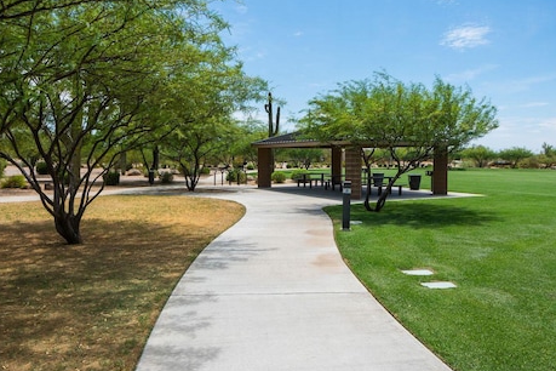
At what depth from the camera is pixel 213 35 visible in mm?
8269

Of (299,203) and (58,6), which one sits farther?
(299,203)

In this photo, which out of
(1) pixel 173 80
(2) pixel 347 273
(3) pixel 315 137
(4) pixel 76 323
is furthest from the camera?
(3) pixel 315 137

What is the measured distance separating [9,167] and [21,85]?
46.2 metres

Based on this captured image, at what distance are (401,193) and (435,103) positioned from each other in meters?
8.90

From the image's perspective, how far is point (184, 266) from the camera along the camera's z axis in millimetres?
7768

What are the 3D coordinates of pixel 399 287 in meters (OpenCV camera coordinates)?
(1.65, 1.39, 6.25)

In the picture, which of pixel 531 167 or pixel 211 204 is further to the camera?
pixel 531 167

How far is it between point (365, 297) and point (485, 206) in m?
12.0

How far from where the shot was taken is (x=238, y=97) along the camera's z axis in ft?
78.3

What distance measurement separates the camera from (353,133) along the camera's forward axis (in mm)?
14362

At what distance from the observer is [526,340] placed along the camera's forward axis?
4502mm

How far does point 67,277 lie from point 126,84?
3.19 meters

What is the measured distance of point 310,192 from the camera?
22.9 m

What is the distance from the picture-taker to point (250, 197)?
2039 cm

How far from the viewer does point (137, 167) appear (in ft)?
163

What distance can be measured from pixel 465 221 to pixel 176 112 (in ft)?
27.6

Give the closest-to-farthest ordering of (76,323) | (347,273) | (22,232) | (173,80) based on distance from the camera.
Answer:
(76,323)
(347,273)
(173,80)
(22,232)

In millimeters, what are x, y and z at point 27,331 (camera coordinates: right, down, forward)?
(-2653, 1541, 4959)

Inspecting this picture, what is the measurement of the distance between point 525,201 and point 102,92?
15.8m

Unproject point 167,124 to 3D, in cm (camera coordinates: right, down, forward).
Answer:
(-268, -150, 1114)

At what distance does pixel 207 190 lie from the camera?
24.4 meters

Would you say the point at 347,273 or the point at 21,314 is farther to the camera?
the point at 347,273
